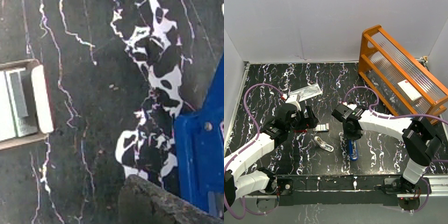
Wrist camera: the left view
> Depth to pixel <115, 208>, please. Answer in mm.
306
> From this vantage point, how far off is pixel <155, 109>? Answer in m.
0.326
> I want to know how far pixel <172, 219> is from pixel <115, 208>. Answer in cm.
19.7
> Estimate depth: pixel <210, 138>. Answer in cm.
32.2
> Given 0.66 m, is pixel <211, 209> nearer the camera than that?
yes
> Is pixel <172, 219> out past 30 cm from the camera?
no
